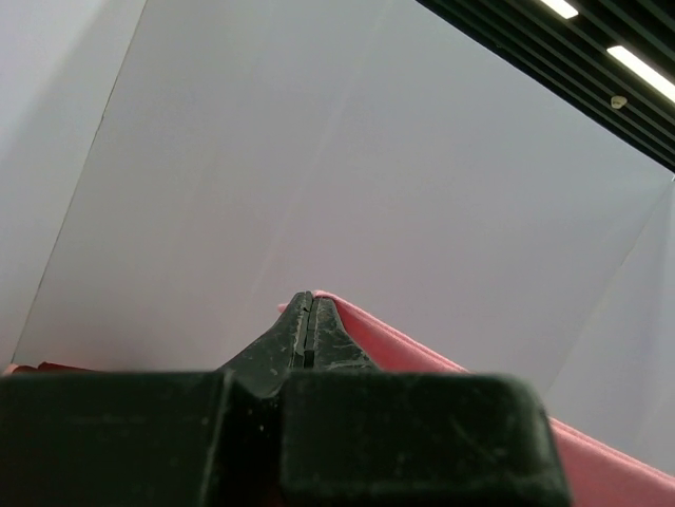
Input: What's the camera's distance to the surface at (114, 294)? [cm]
Output: Roughly 81.7 cm from the viewpoint.
Input: How far does the surface at (288, 121) lie from the point of view of this shot? [cm]
Output: It's roughly 80.5 cm from the lens.
Input: What's farther from the viewpoint: the surface at (327, 338) or the surface at (667, 231)?
Output: It's the surface at (667, 231).
Input: In the actual world, the surface at (288, 121) is how far from the surface at (667, 231)? [cm]
Output: Estimated: 92.3 cm.
Input: Given 100 cm, is the surface at (149, 302) nearer the camera than that? (yes/no)
Output: Yes.
Input: Distance of the surface at (54, 331) from the lens? [cm]
Output: Its depth is about 80.8 cm.
Input: Taking 190 cm as the threshold, is the surface at (529, 83) beyond it from the camera? (yes/no)
Output: No.
